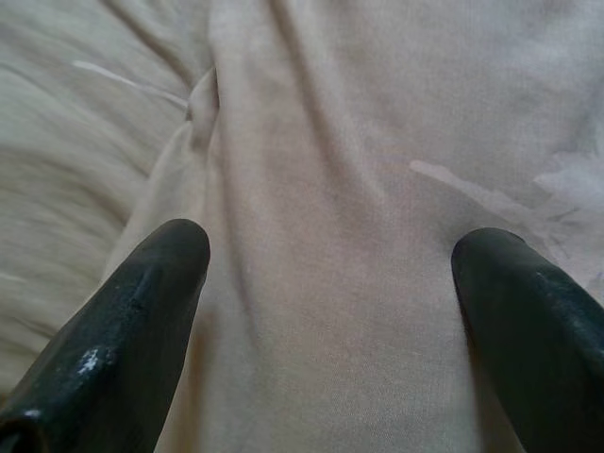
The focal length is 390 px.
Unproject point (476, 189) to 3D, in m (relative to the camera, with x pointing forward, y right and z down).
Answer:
(0.104, 0.048, -0.011)

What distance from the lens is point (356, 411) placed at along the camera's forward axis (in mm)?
94

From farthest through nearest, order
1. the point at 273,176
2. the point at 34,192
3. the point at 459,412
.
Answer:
the point at 34,192
the point at 273,176
the point at 459,412

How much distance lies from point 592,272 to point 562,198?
0.075 ft

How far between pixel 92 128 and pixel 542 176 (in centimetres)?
17.7

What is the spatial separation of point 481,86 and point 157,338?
103mm

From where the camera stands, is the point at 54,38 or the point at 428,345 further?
the point at 54,38

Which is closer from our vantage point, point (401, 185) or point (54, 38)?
point (401, 185)

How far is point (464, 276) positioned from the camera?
9.4 cm

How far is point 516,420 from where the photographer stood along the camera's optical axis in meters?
0.07

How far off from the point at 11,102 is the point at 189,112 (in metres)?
0.07

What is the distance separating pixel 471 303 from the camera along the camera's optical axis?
9.1 centimetres

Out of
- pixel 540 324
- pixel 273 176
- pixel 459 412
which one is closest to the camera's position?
pixel 540 324

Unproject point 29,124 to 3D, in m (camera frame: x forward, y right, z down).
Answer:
(0.162, -0.118, -0.045)

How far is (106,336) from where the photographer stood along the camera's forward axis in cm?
5.8

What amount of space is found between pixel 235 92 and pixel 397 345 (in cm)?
10.3

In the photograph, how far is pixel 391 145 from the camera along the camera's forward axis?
108 mm

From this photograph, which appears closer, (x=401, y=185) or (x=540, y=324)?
(x=540, y=324)

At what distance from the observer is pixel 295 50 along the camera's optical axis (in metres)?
0.12

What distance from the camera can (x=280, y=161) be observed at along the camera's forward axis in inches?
4.77

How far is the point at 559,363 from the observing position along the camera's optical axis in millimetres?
62

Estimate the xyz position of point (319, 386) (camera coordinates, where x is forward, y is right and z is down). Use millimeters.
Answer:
(97, 4, 41)

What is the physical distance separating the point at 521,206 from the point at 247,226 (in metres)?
0.08
